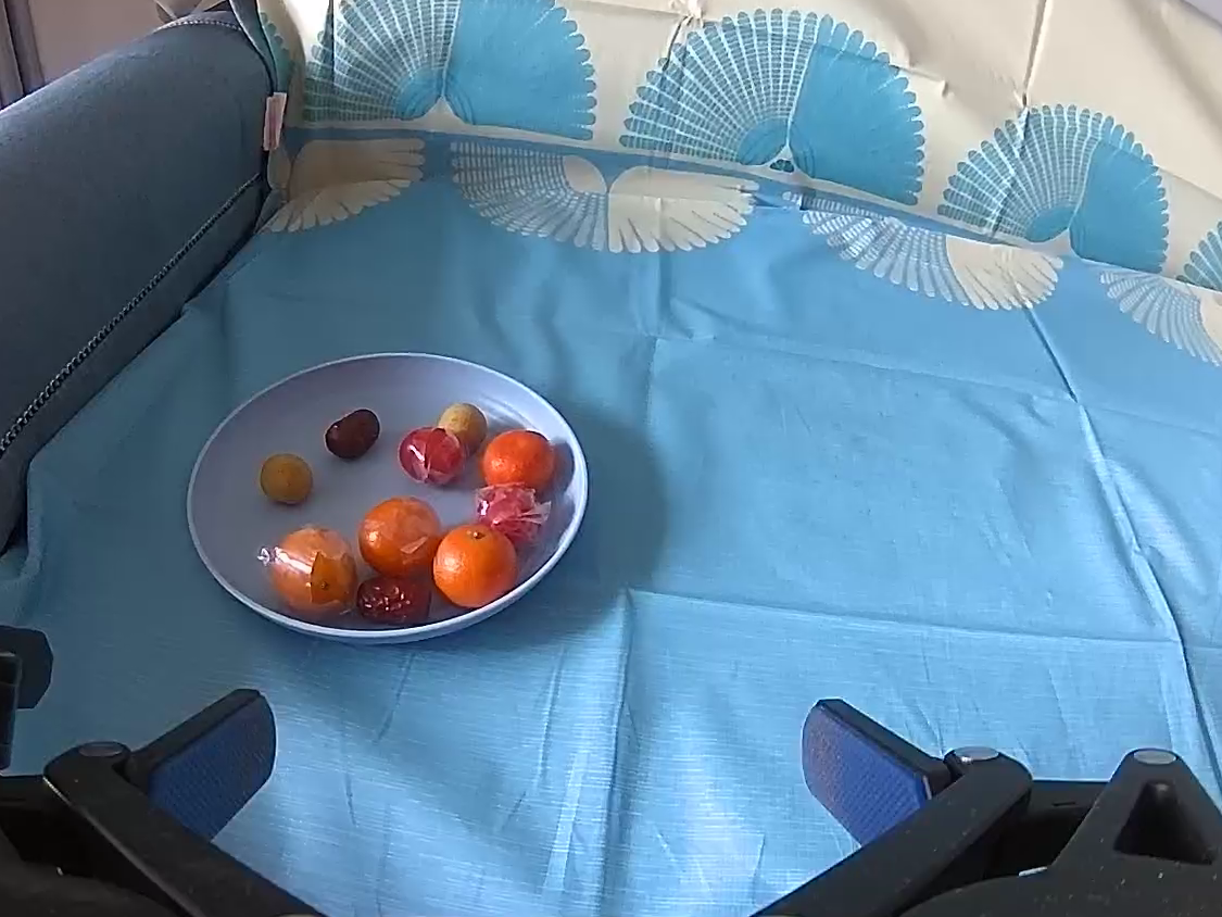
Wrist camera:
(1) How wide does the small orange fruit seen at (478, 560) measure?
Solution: 3.7 centimetres
